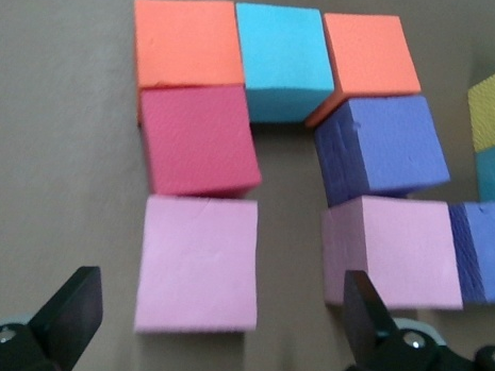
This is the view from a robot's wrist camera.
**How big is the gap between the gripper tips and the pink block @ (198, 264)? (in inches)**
1.9 in.

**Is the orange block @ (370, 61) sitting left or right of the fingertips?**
Right.

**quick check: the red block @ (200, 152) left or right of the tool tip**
Left.

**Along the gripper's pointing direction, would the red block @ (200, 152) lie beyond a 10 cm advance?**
No.

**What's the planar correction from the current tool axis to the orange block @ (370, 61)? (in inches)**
3.6 in right; 4.0 in up.

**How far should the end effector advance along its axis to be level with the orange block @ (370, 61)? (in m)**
0.121 m.

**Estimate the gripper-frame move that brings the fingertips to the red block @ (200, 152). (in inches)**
0.7 in left; 1.9 in up; 2.6 in forward.

